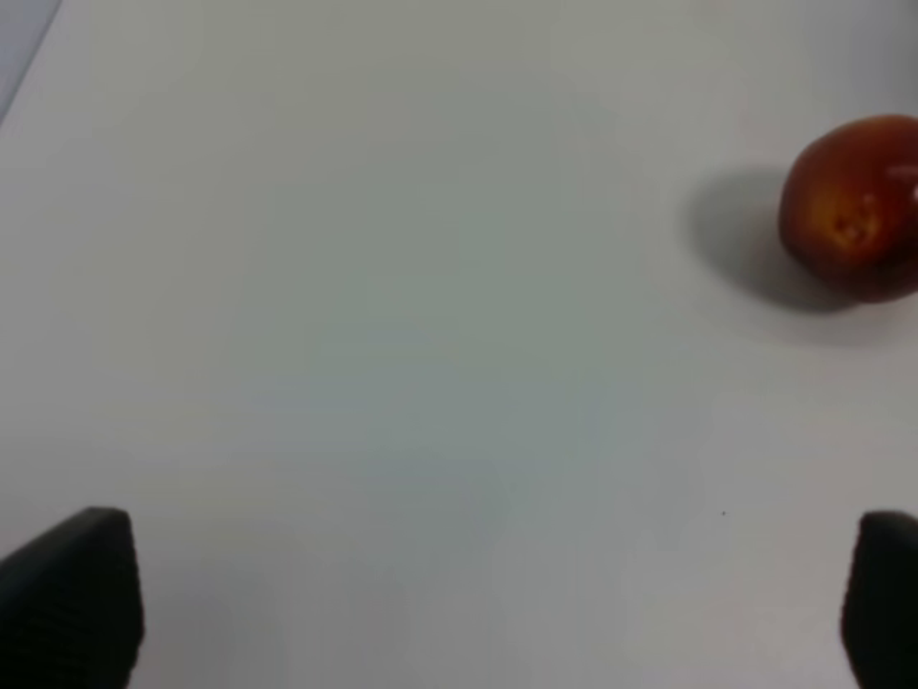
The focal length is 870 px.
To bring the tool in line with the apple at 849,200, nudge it right.
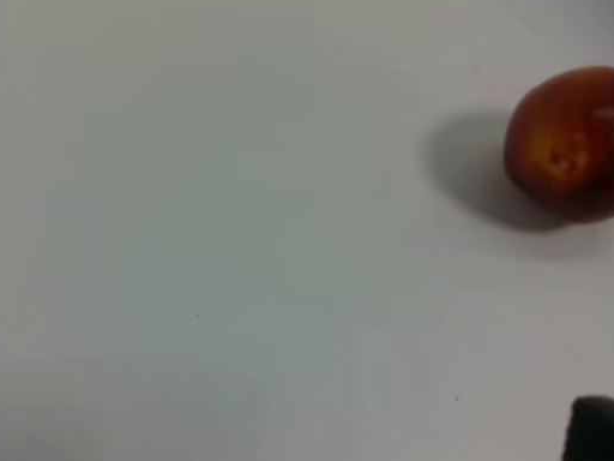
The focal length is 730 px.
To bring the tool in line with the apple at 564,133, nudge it right.
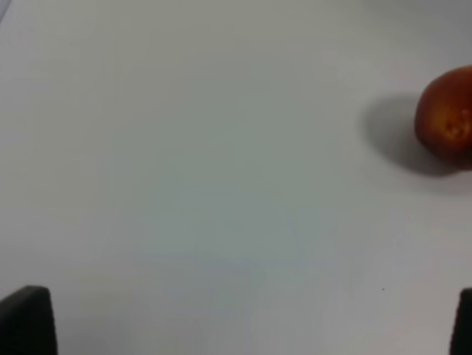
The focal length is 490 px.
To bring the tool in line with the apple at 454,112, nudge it right.
